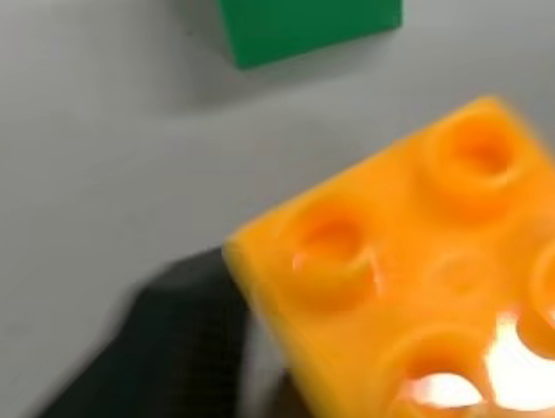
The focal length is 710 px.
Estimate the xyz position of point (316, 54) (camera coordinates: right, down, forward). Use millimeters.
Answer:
(7, -27, 125)

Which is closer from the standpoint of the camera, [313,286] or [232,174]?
[313,286]

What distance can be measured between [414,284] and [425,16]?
71mm

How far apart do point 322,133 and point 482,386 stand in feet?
0.20

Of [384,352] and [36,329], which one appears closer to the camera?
[384,352]

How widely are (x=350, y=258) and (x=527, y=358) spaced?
20mm

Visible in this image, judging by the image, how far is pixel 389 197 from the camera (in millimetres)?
74

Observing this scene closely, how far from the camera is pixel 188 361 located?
0.242 ft

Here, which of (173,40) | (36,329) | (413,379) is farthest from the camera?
(173,40)

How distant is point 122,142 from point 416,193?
61mm

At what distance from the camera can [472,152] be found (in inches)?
2.98

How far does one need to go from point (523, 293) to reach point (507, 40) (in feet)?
0.22

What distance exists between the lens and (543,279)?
0.07 meters

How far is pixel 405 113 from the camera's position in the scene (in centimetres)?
11.5

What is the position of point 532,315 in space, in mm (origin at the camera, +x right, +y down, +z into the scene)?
(24, 10, 64)

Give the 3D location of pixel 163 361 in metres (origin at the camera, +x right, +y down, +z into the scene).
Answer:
(-0.011, 0.015, 0.073)

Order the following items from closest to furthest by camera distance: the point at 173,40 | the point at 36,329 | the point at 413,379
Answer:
the point at 413,379 → the point at 36,329 → the point at 173,40

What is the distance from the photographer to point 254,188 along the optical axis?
112 millimetres

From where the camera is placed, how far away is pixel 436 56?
12.1 cm

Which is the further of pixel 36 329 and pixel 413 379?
pixel 36 329

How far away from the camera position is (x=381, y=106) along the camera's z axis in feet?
0.38

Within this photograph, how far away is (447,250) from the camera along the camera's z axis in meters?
0.07
